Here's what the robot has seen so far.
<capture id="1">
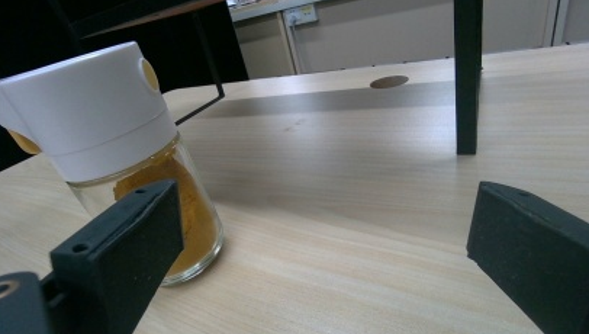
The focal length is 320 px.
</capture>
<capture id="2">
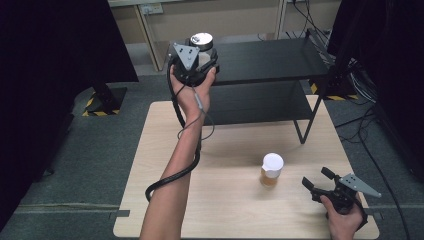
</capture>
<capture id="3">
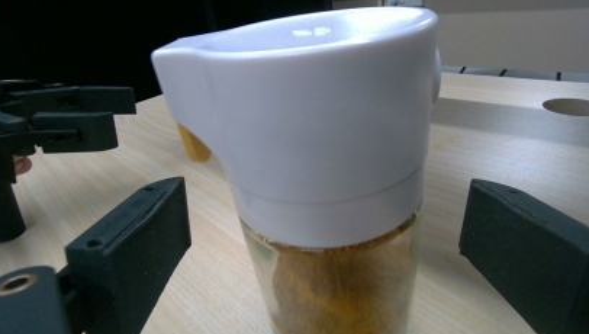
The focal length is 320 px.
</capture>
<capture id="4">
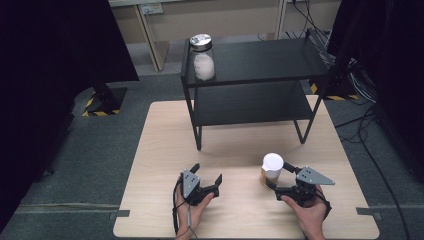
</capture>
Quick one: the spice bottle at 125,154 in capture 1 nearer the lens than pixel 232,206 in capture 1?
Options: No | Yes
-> Yes
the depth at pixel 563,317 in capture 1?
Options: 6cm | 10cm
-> 6cm
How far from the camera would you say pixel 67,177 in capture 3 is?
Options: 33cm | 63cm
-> 33cm
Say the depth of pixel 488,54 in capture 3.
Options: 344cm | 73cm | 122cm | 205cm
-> 122cm
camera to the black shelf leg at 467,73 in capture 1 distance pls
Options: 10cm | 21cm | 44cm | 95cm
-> 21cm
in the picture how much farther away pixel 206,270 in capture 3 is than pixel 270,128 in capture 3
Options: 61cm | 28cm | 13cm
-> 13cm
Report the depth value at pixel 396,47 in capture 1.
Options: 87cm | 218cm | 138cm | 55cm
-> 138cm
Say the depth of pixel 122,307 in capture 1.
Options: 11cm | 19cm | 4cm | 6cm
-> 6cm
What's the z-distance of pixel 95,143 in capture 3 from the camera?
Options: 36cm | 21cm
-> 21cm
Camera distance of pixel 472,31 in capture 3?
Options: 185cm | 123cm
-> 123cm
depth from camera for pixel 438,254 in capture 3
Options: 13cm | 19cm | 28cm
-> 19cm
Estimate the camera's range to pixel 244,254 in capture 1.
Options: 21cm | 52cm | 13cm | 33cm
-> 21cm
